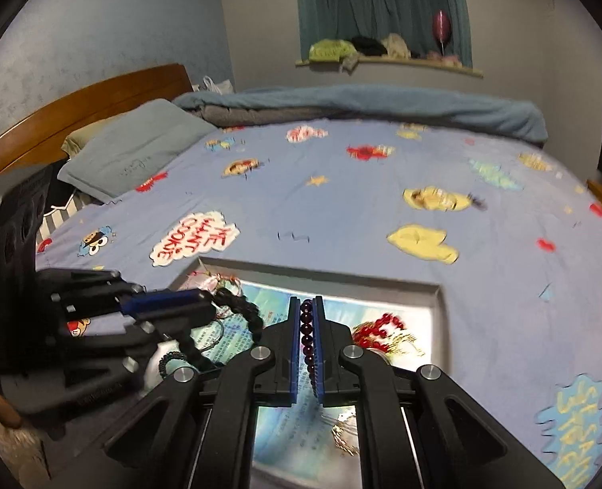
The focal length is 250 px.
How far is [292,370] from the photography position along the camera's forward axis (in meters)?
0.075

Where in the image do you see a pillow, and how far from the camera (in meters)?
(135,152), 0.729 meters

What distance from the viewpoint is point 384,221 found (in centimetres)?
35.4

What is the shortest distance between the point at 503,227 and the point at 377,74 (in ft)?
6.359

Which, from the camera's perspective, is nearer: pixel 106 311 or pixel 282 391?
pixel 282 391

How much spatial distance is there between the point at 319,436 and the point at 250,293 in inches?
7.07

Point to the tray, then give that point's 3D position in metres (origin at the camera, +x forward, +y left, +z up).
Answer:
(439,303), at (0.196, -0.127, -0.055)

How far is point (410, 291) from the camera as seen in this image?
218 millimetres

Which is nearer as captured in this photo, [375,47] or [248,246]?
[248,246]

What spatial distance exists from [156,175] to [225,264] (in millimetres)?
581

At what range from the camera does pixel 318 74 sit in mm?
1763

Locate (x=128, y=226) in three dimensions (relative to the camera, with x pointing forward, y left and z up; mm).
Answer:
(462, 394, 41)

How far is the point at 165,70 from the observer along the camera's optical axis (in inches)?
46.07

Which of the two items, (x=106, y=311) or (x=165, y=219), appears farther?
(x=165, y=219)

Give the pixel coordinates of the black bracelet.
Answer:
[243,307]

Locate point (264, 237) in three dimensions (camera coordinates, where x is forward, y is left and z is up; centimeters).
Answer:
(36.9, 5.6, 1.1)

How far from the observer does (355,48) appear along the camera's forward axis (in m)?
1.515

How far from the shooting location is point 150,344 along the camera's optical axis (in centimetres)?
10.4

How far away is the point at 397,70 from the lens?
1.530 meters

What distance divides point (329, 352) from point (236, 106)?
122.7cm
